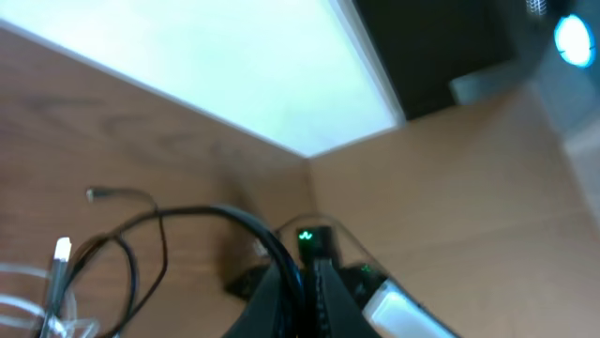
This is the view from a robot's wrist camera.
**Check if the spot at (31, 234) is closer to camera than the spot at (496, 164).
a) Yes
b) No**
a)

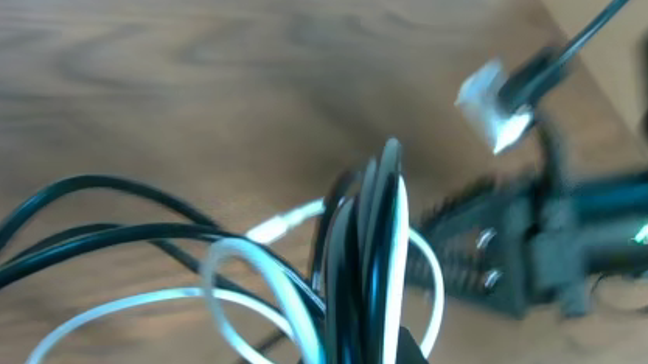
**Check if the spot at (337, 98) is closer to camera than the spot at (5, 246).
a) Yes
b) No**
b)

